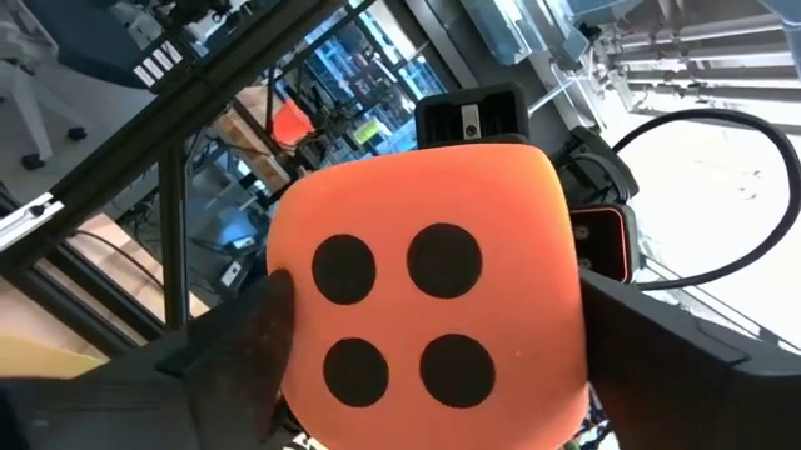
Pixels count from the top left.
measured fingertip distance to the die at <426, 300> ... 17 millimeters.
